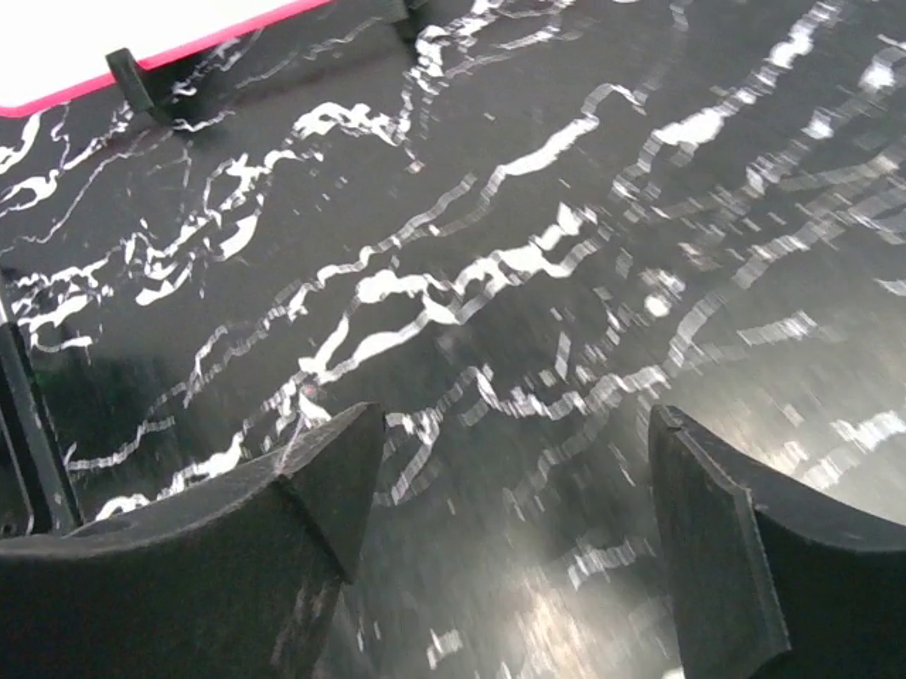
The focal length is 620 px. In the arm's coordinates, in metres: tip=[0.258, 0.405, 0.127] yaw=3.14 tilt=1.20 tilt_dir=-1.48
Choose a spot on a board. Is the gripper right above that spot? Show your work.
Board: pixel (27, 48)
Spot straight below the gripper: (583, 468)
Gap right in the picture ≈ -0.281 m
Gap up in the picture ≈ 0.225 m
Picture right, in the arm's axes = (cos(yaw), sin(yaw)) = (cos(3.14), sin(3.14)) = (-1.000, 0.002)
Picture up, in the arm's axes = (-sin(yaw), cos(yaw)) = (-0.002, -1.000)
Move = gap right × picture right + gap up × picture up = -0.281 × (-1.000, 0.002) + 0.225 × (-0.002, -1.000) = (0.281, -0.226) m
Target = tip + move = (0.258, 0.405) + (0.281, -0.226) = (0.539, 0.179) m
Distance to move = √(0.281² + (-0.226)²) = 0.361 m
Lined up (within 0.02 m)? 0.361 ≥ 0.02, so no
